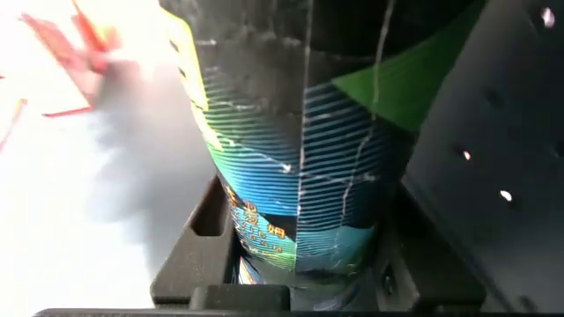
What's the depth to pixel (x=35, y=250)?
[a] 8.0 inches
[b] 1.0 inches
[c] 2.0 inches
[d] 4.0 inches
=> a
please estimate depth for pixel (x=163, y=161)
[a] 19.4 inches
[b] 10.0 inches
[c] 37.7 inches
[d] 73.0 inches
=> b
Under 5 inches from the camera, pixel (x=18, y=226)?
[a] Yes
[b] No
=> b
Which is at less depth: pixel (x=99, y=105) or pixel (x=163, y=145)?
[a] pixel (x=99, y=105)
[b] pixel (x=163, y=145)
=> b
